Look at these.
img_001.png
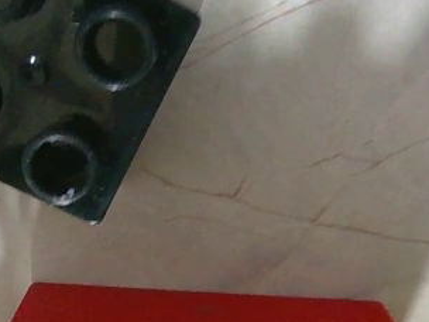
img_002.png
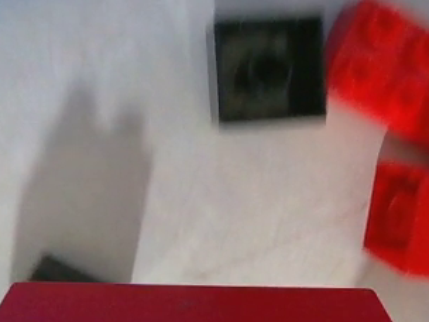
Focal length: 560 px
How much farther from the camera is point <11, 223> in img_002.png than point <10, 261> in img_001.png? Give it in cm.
8.0 centimetres
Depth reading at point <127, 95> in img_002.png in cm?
17.8 centimetres
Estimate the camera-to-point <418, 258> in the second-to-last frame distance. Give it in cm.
9.9 centimetres
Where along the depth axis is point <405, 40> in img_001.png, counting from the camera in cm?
8.9 centimetres
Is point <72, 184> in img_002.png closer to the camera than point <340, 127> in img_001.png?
No
